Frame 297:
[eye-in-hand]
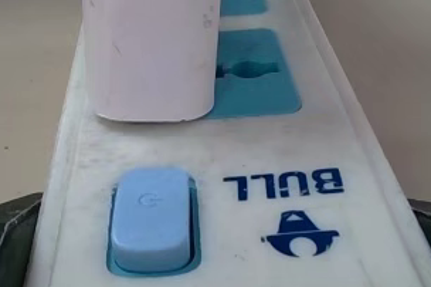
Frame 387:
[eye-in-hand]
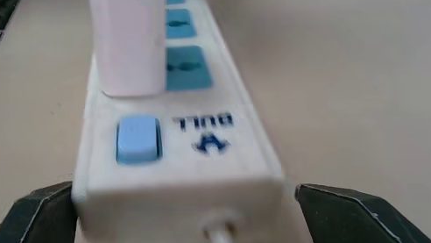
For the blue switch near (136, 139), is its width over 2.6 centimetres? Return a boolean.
false
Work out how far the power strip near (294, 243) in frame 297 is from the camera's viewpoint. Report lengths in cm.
7.7 centimetres
